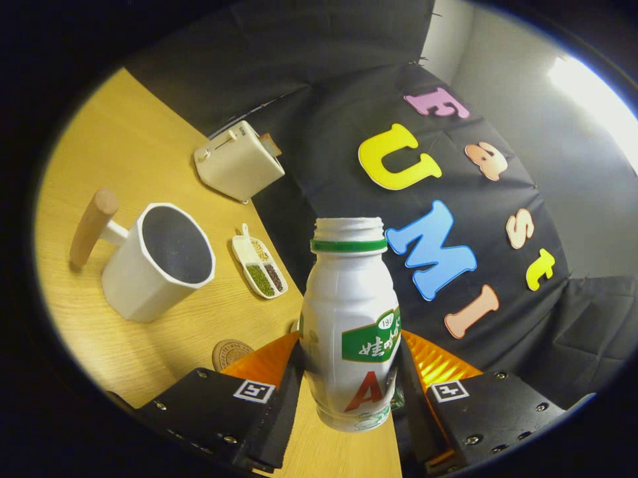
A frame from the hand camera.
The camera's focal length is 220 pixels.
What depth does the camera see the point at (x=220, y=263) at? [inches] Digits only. 14
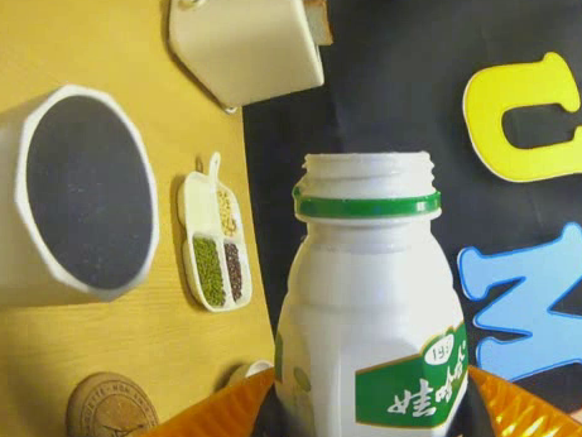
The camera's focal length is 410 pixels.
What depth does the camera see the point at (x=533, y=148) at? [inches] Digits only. 28
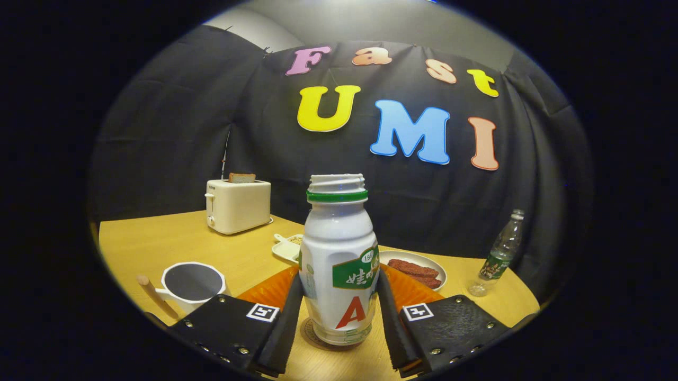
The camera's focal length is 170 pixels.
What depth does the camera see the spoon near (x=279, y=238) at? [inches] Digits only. 17
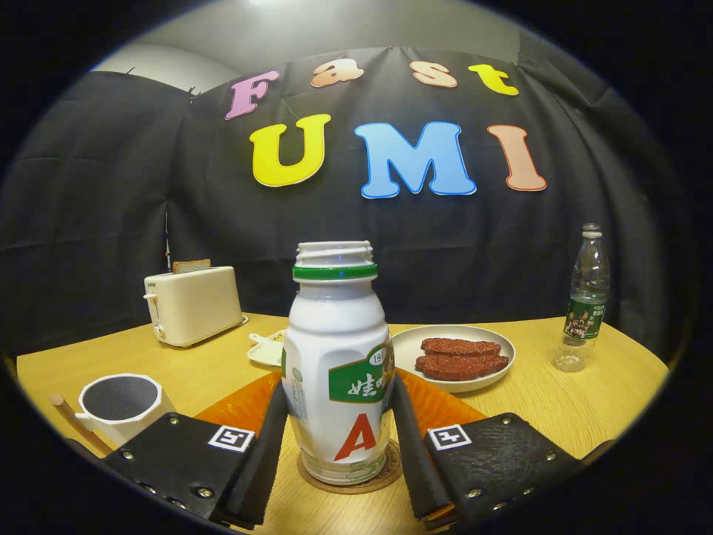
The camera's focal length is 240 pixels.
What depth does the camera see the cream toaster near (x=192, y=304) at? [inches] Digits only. 17
